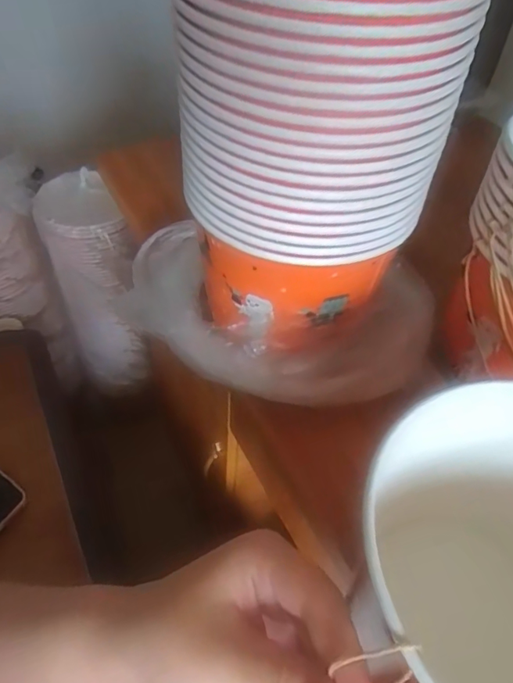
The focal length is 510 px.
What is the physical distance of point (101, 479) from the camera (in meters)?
1.19

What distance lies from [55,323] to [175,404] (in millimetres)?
331

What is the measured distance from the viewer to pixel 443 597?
299 millimetres

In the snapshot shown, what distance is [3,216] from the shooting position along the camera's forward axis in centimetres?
81.9

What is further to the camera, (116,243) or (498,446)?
(116,243)

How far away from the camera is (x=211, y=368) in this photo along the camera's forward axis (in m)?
0.39

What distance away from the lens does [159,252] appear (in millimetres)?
464

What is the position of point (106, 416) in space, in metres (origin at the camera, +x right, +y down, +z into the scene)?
(-0.349, 0.176, 1.179)

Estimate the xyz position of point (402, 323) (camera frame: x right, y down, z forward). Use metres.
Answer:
(0.115, -0.014, 0.398)

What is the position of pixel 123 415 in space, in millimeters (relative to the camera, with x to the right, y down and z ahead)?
(-309, 172, 1181)

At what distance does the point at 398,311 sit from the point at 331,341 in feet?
0.22

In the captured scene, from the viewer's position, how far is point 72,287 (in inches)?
36.17

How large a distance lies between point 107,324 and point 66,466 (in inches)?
16.21

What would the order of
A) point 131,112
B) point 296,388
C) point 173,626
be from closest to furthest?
point 173,626 < point 296,388 < point 131,112

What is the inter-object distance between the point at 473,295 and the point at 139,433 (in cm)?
96.9

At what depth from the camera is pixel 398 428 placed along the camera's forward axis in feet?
0.75

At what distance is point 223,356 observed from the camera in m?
0.39

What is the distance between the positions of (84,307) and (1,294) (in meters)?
0.14

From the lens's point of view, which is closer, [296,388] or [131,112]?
[296,388]

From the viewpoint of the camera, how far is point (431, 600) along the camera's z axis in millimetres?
301

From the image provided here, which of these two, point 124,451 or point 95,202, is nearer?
point 95,202

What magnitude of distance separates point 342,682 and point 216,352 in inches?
9.73

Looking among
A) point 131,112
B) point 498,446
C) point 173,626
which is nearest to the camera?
point 173,626
